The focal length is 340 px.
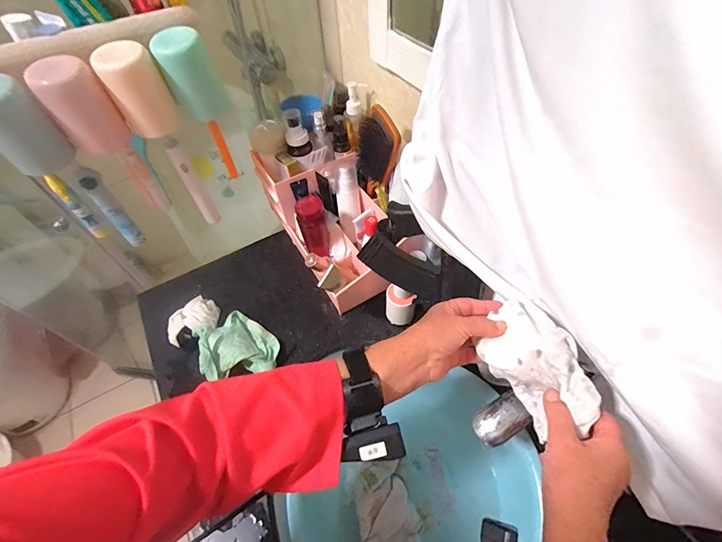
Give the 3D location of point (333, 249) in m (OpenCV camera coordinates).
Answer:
(-0.053, -0.041, 0.645)

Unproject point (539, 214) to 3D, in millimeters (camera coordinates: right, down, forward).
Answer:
(172, -54, 331)

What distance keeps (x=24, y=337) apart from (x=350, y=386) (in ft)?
5.167

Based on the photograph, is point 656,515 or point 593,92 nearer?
point 593,92

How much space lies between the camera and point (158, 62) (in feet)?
1.485

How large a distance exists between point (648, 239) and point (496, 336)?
0.160 meters

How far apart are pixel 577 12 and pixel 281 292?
1.930ft

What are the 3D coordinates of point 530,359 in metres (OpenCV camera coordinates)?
(0.167, 0.087, 0.337)

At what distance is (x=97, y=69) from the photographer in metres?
0.405

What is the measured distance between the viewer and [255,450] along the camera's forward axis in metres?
0.277

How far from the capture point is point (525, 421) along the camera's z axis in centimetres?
38.9

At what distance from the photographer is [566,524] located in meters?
0.263

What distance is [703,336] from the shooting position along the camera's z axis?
0.876 ft

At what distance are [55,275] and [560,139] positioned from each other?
5.956 feet

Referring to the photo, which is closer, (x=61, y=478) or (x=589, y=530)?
(x=61, y=478)

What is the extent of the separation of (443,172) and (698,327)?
256 mm

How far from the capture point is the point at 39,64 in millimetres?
402

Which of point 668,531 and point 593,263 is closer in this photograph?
point 593,263

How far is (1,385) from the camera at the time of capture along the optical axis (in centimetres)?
126.9

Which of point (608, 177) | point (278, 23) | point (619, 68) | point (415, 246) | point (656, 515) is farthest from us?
point (278, 23)

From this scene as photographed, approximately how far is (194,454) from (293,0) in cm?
85.2

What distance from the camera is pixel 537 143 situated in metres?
0.296

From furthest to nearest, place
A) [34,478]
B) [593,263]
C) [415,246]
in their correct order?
1. [415,246]
2. [593,263]
3. [34,478]
